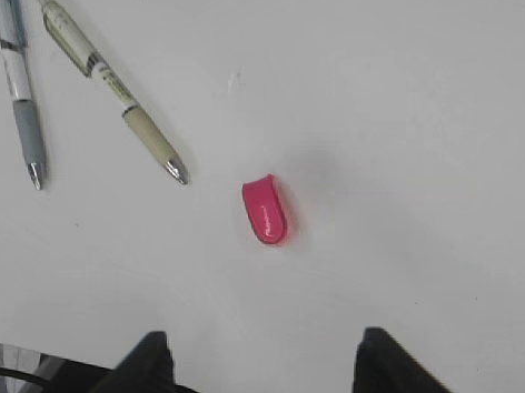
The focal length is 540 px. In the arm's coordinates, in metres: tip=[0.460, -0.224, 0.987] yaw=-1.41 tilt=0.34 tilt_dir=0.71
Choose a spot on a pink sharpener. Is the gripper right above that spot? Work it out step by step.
Pink sharpener: pixel (266, 210)
Spot straight below the gripper: (318, 228)
Error right in the picture ~ -0.025 m
Error up in the picture ~ 0.014 m
Picture right, in the arm's axes = (cos(yaw), sin(yaw)) = (cos(-1.41), sin(-1.41)) = (0.160, -0.987)
Picture up, in the arm's axes = (-sin(yaw), cos(yaw)) = (0.987, 0.160)
Move = error right * picture right + error up * picture up = -0.025 * (0.160, -0.987) + 0.014 * (0.987, 0.160) = (0.010, 0.027) m
New position = tip + move = (0.460, -0.224) + (0.010, 0.027) = (0.470, -0.197) m
Length of the move = sqrt(0.010**2 + 0.027**2) = 0.029 m
Lined up (within 0.02 m)? 0.029 >= 0.02, so no
